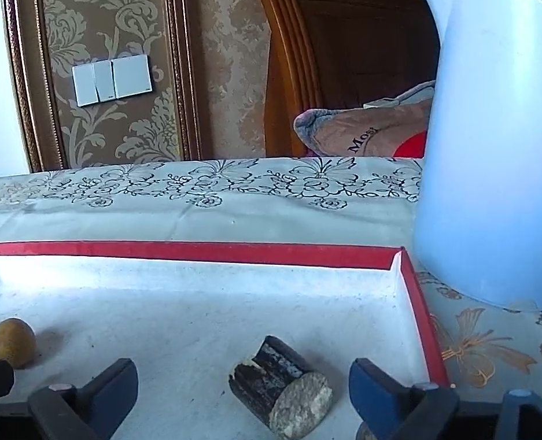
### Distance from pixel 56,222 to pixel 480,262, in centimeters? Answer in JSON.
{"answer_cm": 37.7}

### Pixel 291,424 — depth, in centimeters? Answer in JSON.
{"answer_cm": 16.7}

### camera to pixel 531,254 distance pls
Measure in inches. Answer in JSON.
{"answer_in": 9.4}

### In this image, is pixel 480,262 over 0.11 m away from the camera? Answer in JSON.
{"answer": true}

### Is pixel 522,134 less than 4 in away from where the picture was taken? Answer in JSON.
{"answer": false}

